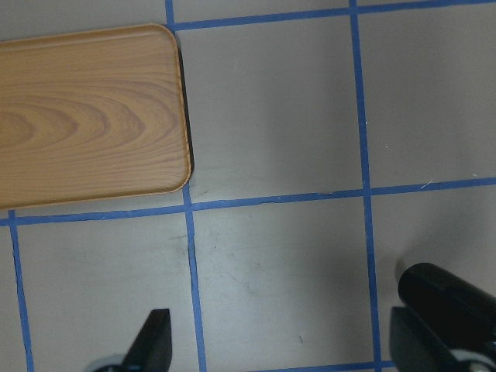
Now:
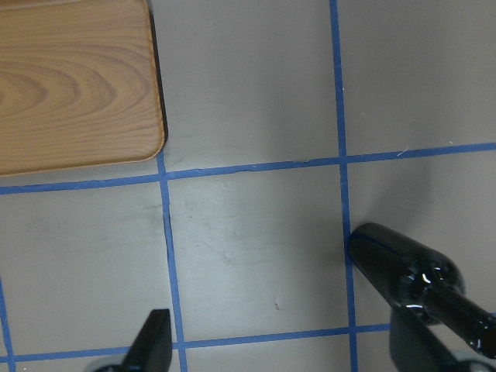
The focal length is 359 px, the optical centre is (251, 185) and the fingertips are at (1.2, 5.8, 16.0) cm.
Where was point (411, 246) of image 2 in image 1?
[456, 284]
